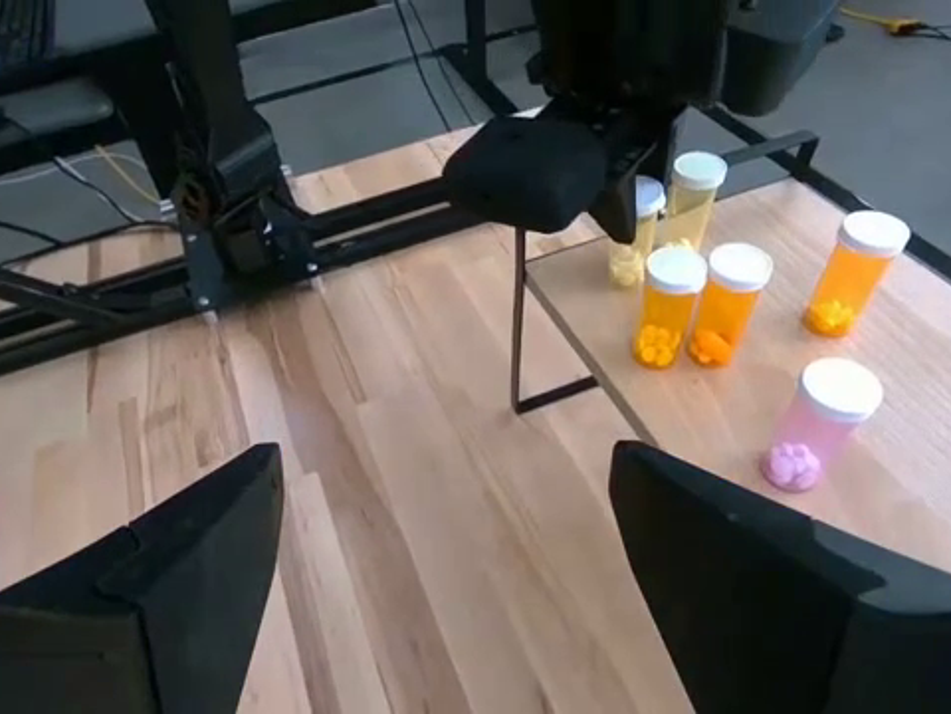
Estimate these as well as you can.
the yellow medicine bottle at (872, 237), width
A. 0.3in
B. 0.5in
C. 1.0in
C
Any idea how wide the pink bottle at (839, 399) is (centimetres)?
2.5cm
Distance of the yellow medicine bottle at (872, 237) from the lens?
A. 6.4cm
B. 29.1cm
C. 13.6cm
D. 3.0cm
B
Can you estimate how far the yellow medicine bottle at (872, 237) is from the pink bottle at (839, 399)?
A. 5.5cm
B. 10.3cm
B
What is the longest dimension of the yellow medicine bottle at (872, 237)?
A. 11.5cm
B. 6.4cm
B
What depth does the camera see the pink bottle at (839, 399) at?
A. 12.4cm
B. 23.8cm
B
